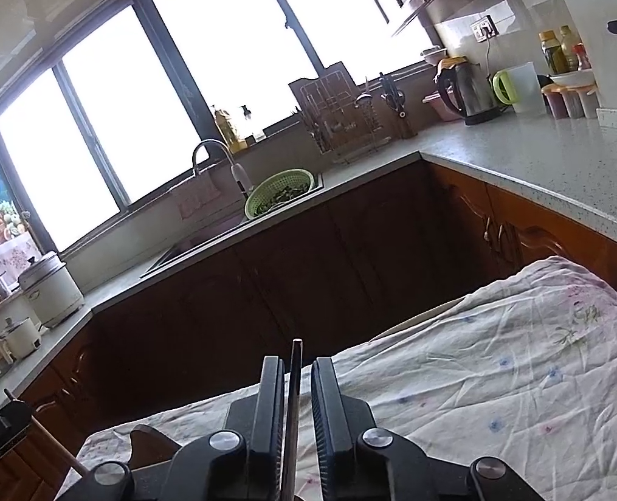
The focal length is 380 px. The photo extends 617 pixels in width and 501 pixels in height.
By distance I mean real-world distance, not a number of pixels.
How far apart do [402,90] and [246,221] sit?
0.925 m

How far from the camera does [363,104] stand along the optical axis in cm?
150.3

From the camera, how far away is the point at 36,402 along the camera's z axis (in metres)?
0.929

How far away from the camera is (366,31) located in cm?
173.5

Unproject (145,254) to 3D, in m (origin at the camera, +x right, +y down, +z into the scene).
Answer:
(-0.897, 0.015, 1.933)

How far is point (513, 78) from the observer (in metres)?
0.923

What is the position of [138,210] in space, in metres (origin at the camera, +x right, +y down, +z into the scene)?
(-0.912, -0.227, 1.873)

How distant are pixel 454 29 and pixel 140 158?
183.4 cm

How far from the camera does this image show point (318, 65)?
178.8cm

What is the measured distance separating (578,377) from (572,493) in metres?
0.115

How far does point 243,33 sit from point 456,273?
1.595 m

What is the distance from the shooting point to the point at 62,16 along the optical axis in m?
1.481

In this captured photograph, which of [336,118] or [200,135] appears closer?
[336,118]

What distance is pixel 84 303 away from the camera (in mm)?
1600

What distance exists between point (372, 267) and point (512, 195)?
2.355 ft

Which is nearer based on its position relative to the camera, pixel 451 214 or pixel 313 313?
pixel 451 214

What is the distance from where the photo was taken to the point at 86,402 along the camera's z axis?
114.3 centimetres

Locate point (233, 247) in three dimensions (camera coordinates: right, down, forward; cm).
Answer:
(-26.5, -1.0, 130.4)

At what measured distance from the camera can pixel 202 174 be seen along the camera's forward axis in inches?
69.93

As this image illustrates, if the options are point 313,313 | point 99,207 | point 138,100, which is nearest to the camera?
point 313,313

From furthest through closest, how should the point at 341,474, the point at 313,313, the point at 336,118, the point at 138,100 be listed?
the point at 138,100 → the point at 336,118 → the point at 313,313 → the point at 341,474

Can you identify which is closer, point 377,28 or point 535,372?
point 535,372

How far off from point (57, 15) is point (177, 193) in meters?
1.331
